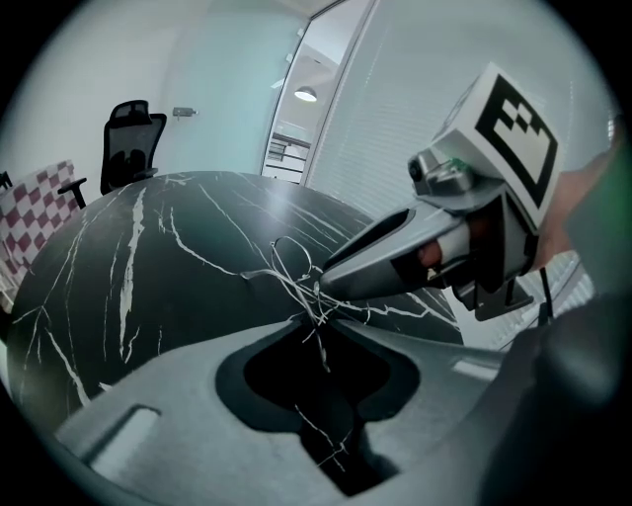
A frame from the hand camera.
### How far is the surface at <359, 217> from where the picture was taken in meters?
I'd say 0.466 m.

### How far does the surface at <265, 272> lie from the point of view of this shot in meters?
Depth: 0.170 m.

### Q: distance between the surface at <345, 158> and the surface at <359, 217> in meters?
Around 0.343 m.

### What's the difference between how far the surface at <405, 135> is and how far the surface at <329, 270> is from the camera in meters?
About 0.278 m further away.

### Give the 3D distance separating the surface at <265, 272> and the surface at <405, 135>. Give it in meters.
They're about 0.609 m apart.

